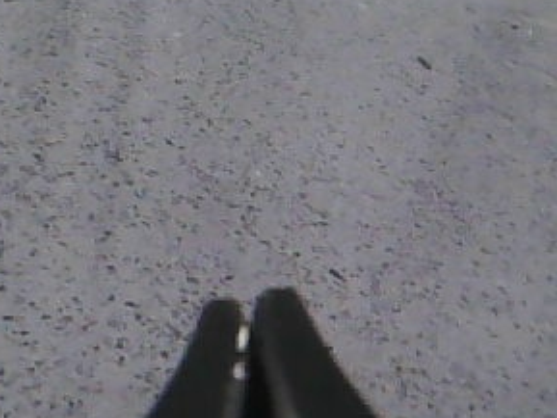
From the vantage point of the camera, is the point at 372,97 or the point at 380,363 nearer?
the point at 380,363

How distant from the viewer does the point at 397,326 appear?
0.301 m

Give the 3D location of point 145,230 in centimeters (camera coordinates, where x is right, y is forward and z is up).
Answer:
(-4.2, 29.8, -0.7)

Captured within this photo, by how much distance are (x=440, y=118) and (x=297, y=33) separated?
7.8cm

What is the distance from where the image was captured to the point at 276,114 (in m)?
0.375

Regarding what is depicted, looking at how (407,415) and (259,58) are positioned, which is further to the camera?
(259,58)

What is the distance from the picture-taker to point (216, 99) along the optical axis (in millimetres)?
371

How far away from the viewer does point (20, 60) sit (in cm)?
34.9

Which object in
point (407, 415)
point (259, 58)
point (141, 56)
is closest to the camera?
point (407, 415)

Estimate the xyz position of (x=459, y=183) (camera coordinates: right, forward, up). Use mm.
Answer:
(71, 376, 10)

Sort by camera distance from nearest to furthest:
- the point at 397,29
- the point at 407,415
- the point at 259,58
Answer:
the point at 407,415, the point at 259,58, the point at 397,29

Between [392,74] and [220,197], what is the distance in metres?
0.143

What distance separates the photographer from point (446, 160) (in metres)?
0.388

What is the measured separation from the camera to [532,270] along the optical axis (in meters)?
0.346

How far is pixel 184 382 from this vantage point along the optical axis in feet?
0.303

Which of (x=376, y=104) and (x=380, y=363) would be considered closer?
(x=380, y=363)

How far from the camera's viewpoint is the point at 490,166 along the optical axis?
0.394m

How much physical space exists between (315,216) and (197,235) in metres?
0.047

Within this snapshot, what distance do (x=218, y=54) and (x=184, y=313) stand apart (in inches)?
6.05

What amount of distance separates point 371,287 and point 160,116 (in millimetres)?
102

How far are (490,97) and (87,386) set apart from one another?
0.266 meters

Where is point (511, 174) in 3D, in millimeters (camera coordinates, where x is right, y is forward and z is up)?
(96, 396, 15)

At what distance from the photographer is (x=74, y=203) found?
0.298 metres
